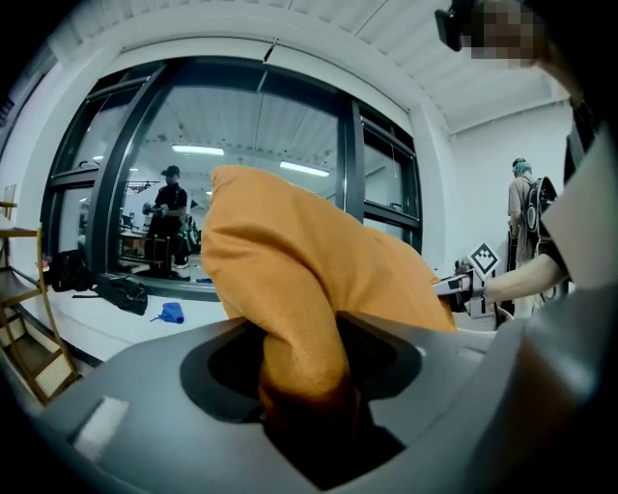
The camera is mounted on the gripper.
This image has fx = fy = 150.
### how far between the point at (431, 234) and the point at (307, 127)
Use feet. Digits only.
8.7

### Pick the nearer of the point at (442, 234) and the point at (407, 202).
point at (442, 234)

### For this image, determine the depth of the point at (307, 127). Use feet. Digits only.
7.5

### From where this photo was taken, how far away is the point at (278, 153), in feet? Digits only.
10.2

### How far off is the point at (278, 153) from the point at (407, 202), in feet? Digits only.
9.9

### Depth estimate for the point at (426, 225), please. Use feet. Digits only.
4.2

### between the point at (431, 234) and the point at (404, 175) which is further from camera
point at (404, 175)

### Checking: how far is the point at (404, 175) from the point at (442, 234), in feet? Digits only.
2.7

